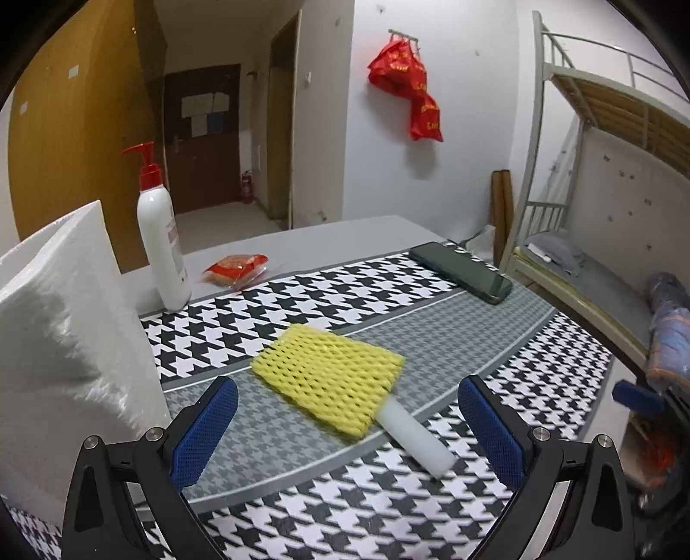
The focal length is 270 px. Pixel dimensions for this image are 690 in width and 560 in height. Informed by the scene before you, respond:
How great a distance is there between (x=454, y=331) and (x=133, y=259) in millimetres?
1865

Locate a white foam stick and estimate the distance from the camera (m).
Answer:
[414,433], 0.167 m

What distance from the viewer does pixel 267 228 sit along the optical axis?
8.258 feet

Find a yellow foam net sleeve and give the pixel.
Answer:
(330,375)

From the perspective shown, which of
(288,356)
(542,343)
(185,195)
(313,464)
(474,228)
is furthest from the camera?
(185,195)

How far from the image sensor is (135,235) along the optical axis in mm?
1389

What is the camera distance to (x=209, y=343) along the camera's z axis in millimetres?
239

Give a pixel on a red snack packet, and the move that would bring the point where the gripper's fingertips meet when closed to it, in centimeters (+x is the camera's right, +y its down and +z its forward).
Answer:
[236,266], offset (-14.2, -7.7, 18.9)

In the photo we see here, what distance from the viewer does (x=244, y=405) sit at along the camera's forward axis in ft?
0.620

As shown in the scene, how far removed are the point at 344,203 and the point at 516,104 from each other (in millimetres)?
1865

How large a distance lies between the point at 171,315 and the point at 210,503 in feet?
0.737

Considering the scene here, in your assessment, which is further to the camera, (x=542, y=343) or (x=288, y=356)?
(x=542, y=343)

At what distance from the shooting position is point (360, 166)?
48.91 inches

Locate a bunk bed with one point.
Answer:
(624, 113)

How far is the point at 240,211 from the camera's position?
3.006 m

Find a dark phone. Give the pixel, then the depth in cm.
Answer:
[462,272], 36.0 cm

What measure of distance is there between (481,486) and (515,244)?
1.387 meters

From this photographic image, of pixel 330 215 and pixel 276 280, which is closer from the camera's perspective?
pixel 276 280

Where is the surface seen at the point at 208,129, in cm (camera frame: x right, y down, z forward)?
(-181.7, -223.4, 260.6)

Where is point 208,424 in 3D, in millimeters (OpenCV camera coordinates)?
(-51, 46, 81)

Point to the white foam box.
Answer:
[56,345]

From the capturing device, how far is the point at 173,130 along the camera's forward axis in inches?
92.59

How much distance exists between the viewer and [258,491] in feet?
0.438
